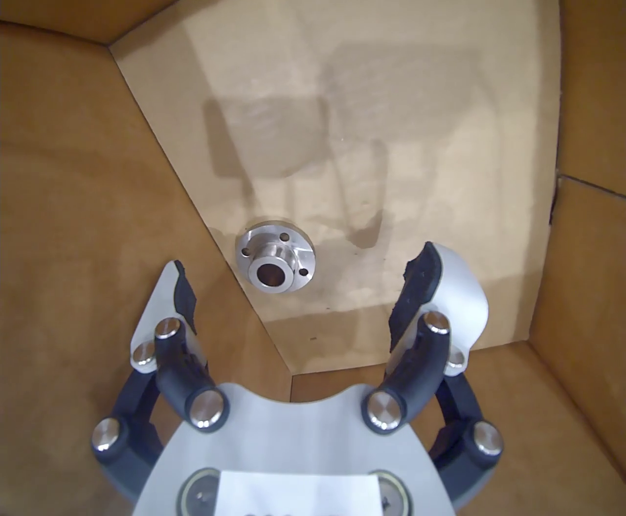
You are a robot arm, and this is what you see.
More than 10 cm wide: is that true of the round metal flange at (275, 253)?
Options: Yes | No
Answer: No
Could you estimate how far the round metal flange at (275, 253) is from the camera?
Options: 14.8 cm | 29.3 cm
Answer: 14.8 cm
